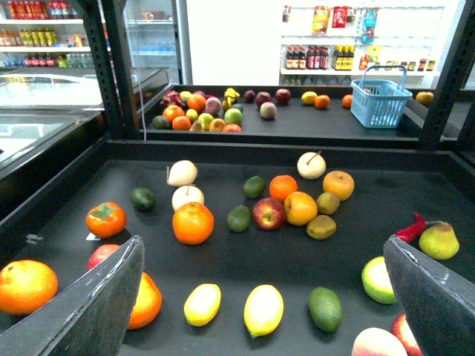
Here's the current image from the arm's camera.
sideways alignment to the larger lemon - right by 34 mm
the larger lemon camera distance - 494 mm
